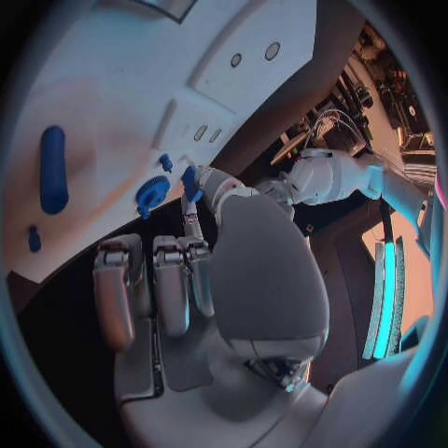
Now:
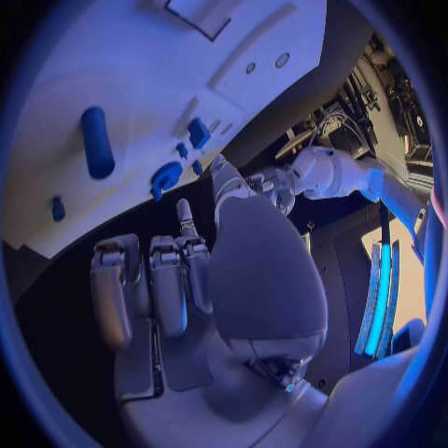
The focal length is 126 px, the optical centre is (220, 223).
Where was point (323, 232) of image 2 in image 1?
[323, 234]
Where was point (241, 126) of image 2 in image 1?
[232, 132]
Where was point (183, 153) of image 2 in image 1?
[168, 166]
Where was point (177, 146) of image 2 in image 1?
[160, 158]
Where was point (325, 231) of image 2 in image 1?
[325, 232]
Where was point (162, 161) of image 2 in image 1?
[145, 177]
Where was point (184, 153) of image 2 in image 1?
[169, 166]
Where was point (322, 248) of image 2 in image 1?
[322, 250]
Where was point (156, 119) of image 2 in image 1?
[128, 131]
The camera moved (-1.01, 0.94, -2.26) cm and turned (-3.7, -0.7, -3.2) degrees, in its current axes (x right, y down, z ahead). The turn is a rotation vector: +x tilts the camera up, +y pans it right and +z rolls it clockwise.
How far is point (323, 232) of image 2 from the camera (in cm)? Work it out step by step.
Match in image 1: (323, 234)
Lens distortion: too large to triangulate
Depth ≈ 219.6 cm
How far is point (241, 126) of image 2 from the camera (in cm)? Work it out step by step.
Match in image 1: (232, 132)
Lens distortion: too large to triangulate
Depth ≈ 22.4 cm
